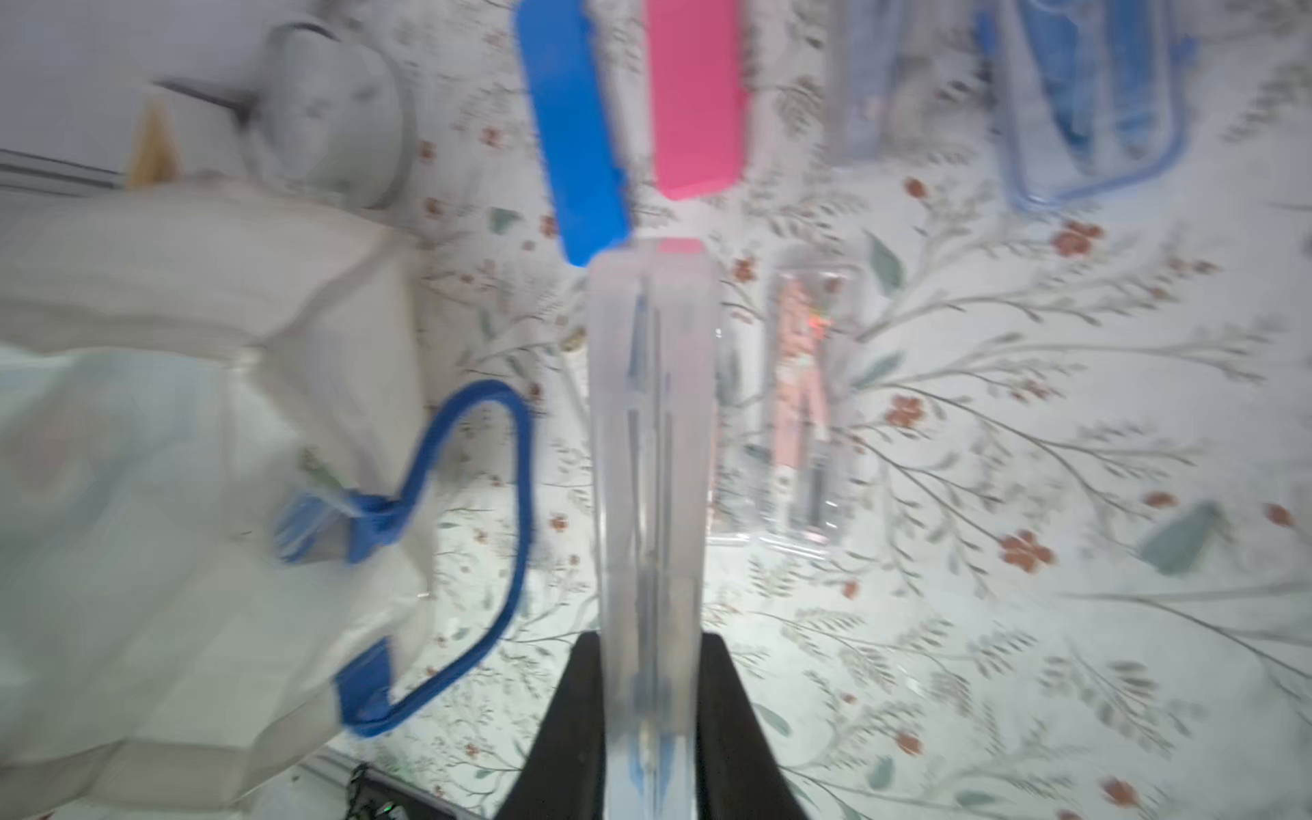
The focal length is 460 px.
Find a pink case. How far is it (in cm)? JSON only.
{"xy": [699, 98], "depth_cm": 23.9}
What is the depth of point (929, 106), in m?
0.20
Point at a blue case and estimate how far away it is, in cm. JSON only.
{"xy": [585, 178], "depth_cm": 27.9}
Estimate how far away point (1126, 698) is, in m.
0.20
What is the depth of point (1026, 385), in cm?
20.2
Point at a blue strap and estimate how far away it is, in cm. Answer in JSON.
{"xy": [366, 715], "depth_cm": 26.3}
